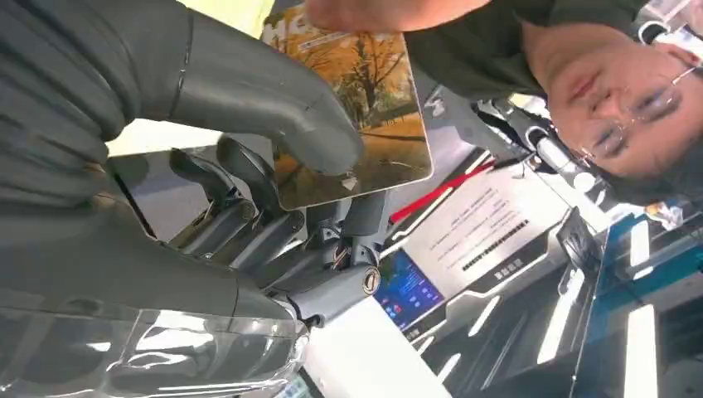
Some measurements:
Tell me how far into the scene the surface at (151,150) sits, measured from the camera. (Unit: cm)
61.8 centimetres
